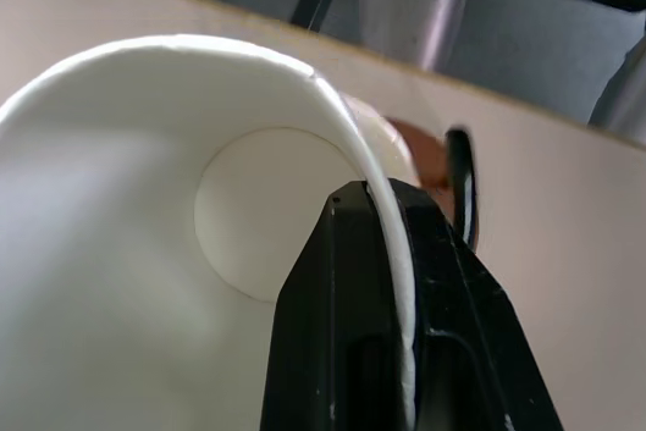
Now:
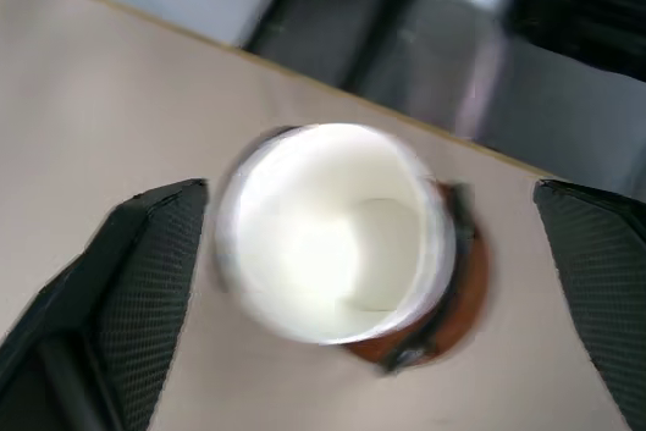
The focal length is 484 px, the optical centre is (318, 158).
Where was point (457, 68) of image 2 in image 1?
[414, 4]
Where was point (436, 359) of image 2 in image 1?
hidden
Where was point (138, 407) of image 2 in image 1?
on the gripper
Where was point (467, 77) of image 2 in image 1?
[425, 13]
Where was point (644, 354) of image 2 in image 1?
on the gripper
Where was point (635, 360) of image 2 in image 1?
on the gripper
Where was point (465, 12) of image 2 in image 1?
out of view
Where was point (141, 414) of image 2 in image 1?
on the gripper
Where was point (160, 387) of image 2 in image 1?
on the gripper
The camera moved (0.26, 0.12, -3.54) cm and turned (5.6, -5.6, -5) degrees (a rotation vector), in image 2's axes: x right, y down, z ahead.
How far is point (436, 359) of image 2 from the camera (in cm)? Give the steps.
Same point in image 1: hidden, so can't triangulate
Depth ~ 24.6 cm
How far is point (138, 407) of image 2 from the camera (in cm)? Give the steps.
Same point in image 1: it moves with the camera, so can't triangulate
Depth ~ 6.9 cm
